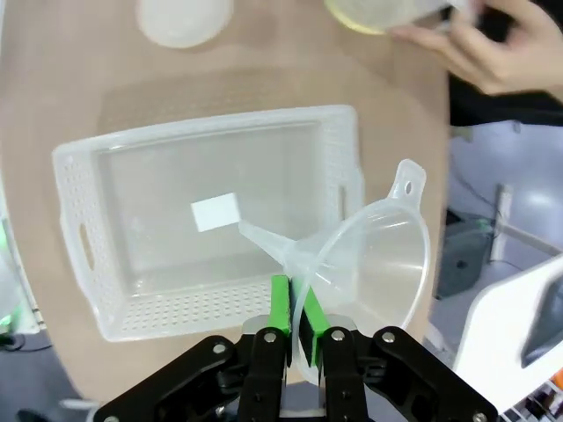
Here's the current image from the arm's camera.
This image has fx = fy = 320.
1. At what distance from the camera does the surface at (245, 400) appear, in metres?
0.076 m
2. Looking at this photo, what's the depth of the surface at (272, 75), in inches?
13.0 in
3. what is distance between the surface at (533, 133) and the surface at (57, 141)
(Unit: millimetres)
2158 mm
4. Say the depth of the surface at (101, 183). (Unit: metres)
0.323 m
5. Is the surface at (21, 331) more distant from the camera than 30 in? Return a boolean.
False
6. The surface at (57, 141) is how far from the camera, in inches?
11.7 in
